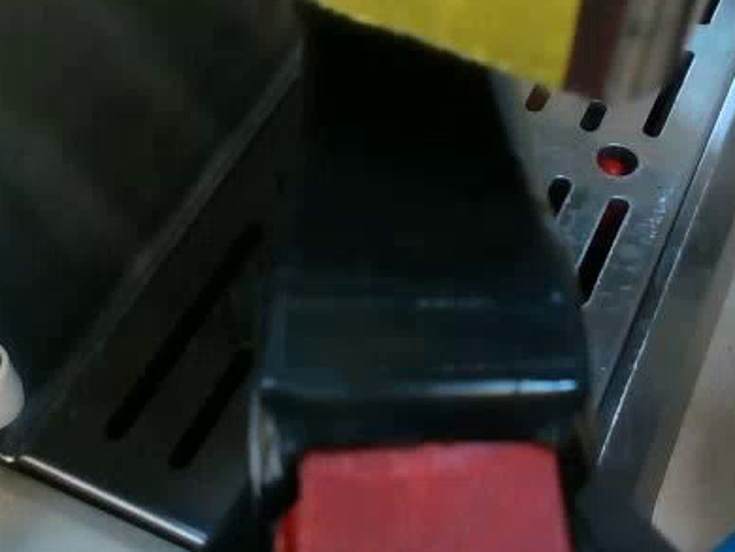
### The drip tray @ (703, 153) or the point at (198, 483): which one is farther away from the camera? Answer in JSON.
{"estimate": "drip tray @ (703, 153)"}

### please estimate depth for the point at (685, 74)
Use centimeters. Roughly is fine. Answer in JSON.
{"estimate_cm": 32}

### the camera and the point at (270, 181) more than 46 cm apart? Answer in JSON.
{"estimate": false}

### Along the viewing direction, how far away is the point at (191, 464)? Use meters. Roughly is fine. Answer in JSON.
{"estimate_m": 0.24}

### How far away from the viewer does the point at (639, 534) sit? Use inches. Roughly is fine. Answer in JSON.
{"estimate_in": 4}

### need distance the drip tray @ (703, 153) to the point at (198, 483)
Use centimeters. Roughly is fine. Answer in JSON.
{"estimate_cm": 16}

